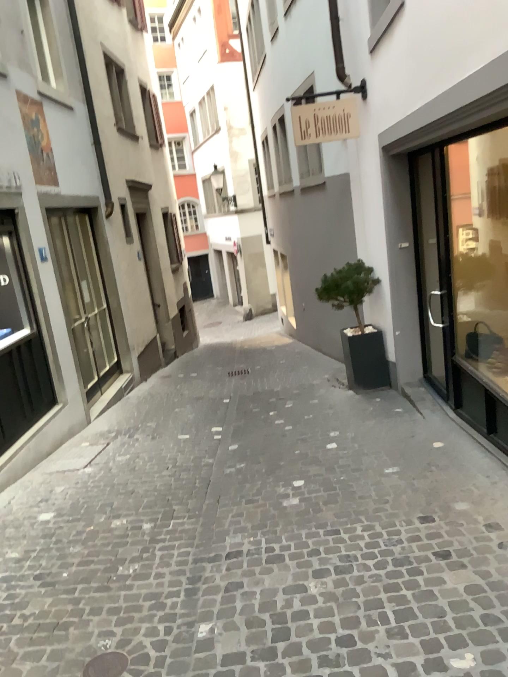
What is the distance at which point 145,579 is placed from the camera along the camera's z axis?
300 centimetres

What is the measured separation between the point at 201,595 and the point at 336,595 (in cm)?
67

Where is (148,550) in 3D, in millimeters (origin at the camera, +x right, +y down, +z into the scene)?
(-626, 1252, 3320)

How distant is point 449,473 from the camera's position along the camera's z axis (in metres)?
3.76

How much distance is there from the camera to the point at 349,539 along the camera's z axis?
10.1ft

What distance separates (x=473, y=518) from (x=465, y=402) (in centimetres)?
173

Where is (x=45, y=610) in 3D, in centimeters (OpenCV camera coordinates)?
(-103, 135, 279)

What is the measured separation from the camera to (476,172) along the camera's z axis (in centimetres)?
458

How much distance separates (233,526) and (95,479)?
1.70m

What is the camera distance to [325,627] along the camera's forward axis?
2.39 meters

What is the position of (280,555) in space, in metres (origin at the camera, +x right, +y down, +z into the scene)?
(0.14, 1.17, 3.03)

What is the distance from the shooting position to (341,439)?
4.86 meters

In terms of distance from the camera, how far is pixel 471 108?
329 centimetres

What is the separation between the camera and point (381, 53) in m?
4.85

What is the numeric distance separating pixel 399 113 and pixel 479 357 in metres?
2.07

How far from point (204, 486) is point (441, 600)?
7.06 ft

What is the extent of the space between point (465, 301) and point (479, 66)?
2360mm

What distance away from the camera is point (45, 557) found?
336cm
